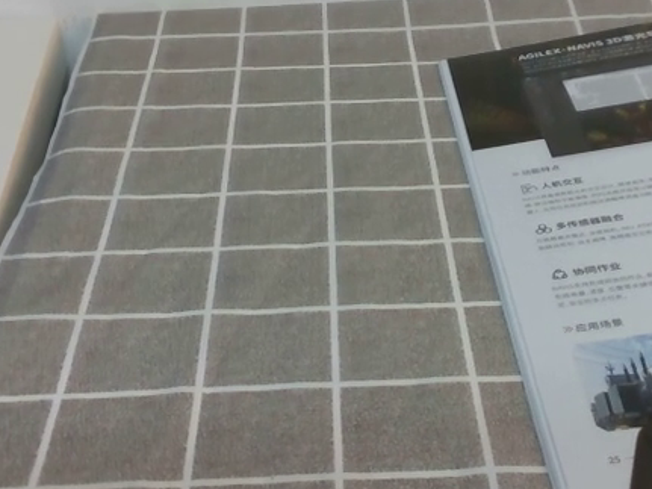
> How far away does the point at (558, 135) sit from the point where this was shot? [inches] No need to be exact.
Maybe 17 inches.
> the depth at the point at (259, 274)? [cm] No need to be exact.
I'd say 37 centimetres.
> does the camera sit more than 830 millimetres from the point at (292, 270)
no
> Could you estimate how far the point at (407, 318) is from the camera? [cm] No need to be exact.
35 centimetres.
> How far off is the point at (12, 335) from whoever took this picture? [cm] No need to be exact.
Roughly 35 centimetres from the viewpoint.
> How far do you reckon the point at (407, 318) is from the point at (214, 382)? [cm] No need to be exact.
I'd say 8 centimetres.
